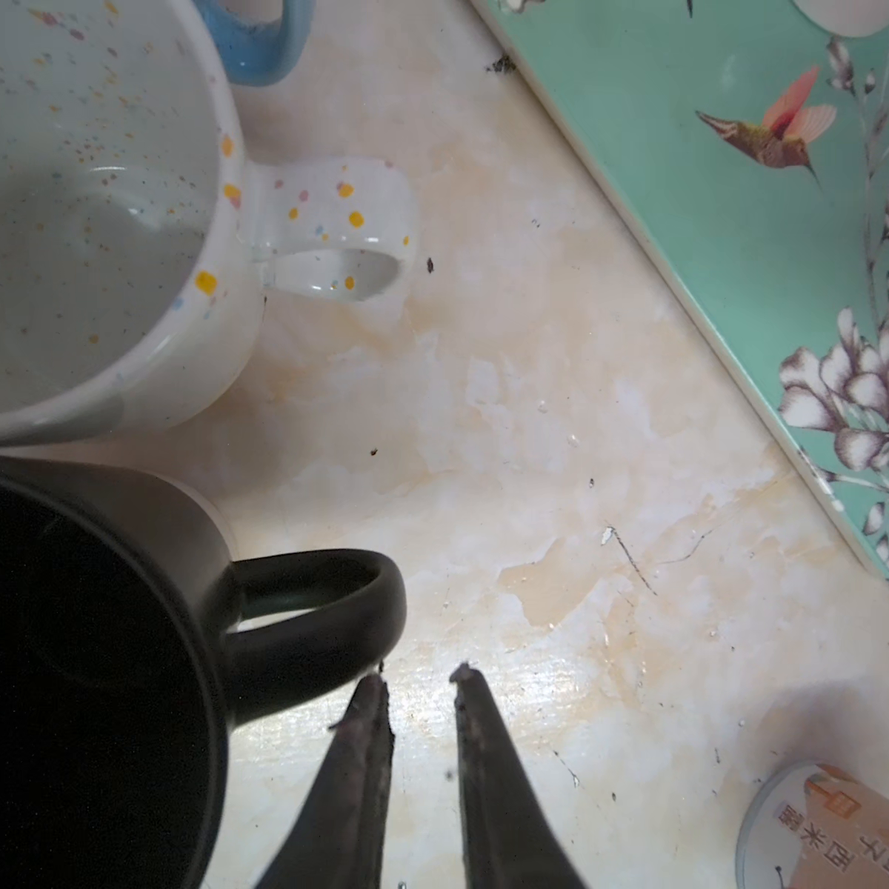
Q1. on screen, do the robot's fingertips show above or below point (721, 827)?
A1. Above.

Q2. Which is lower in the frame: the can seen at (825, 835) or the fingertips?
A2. The can seen at (825, 835).

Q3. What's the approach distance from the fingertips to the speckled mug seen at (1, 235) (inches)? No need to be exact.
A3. 4 in.

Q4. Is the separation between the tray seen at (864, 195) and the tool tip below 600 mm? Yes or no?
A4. Yes.

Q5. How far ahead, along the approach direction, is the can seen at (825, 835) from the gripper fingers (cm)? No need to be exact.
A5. 4 cm.

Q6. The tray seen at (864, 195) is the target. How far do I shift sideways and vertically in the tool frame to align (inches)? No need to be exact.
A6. Right by 8 in, then up by 3 in.

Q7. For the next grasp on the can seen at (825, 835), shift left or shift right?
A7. Right.

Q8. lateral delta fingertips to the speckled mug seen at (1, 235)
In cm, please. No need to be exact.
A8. Left by 13 cm.

